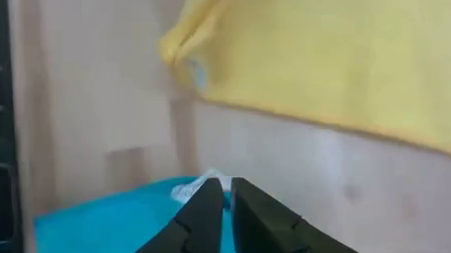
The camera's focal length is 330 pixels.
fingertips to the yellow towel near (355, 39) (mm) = 177
